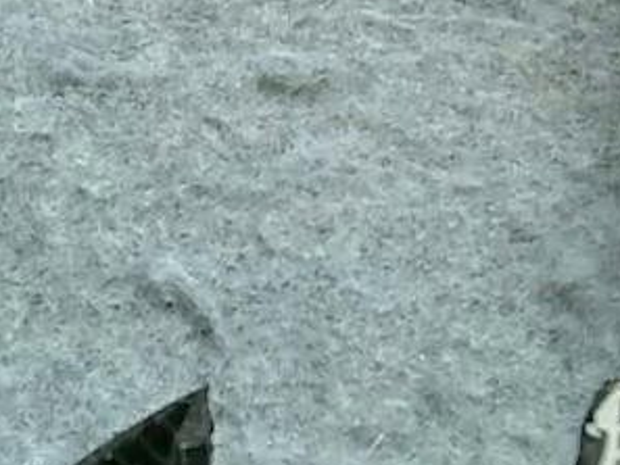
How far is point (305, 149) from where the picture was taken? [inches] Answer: 7.3 inches
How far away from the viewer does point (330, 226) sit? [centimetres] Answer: 18.0 centimetres
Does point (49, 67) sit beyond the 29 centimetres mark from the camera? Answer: Nope
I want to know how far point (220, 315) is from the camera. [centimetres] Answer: 17.5 centimetres
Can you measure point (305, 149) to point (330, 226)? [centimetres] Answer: 1.7 centimetres
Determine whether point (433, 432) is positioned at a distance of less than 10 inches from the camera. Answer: Yep
